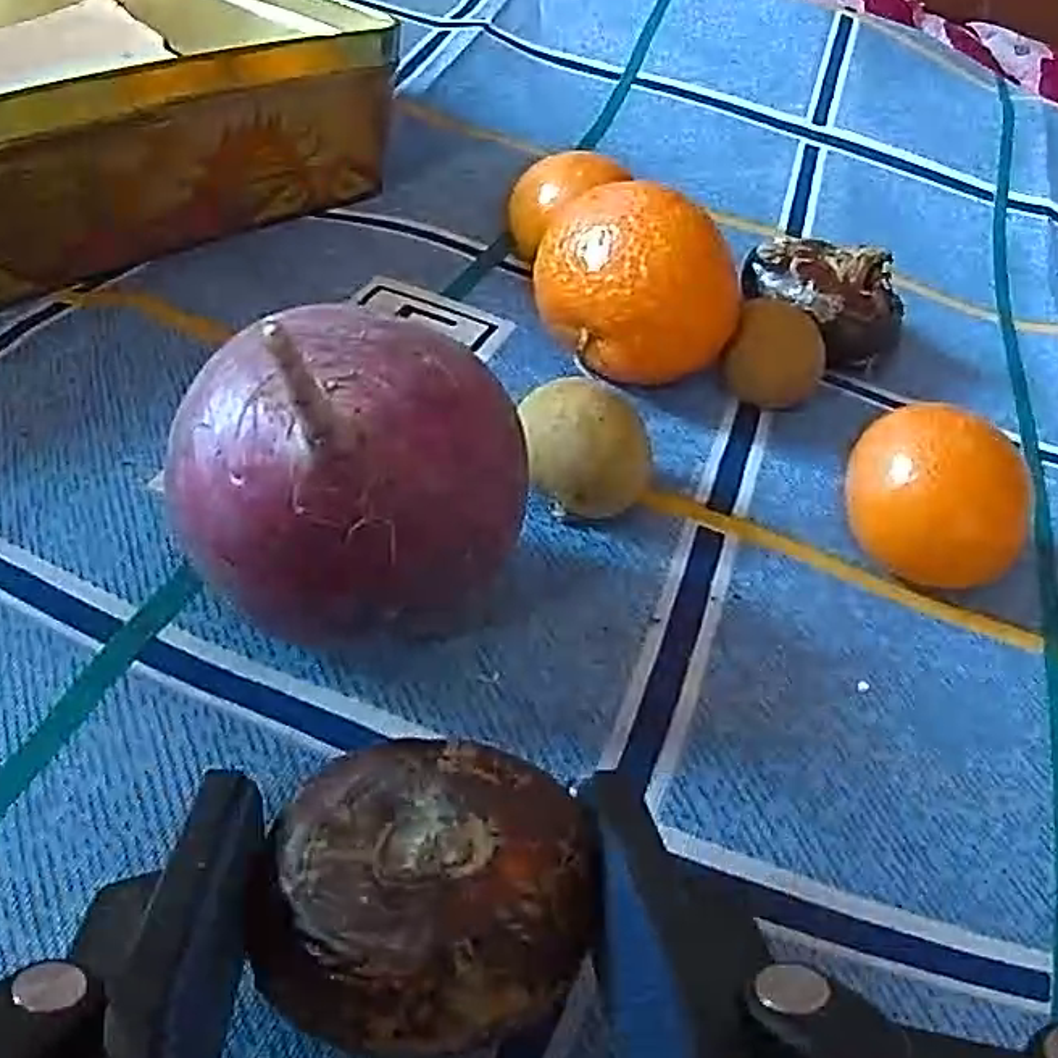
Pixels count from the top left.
Measuring horizontal pixel position from the image's left edge, is the small yellow-green fruit at column 586, row 445 farther from that edge than the purple fruit at column 347, row 474?
(A) no (B) yes
B
If this image loads line by line from the top down, which of the purple fruit at column 347, row 474 or the dark brown round fruit at column 433, row 894 appears on screen first?
(A) the dark brown round fruit (B) the purple fruit
B
If I tell you to grab whichever is farther right in the image, which do you take, the small yellow-green fruit at column 586, row 445 or the purple fruit at column 347, row 474?
(A) the small yellow-green fruit (B) the purple fruit
A
If a robot cleared objects in order of distance from the camera, farthest first, would the small yellow-green fruit at column 586, row 445 be cleared before the dark brown round fruit at column 433, row 894?
(A) no (B) yes
B
If the picture were flipped upside down, would the purple fruit at column 347, row 474 be below the dark brown round fruit at column 433, row 894?
(A) yes (B) no
A
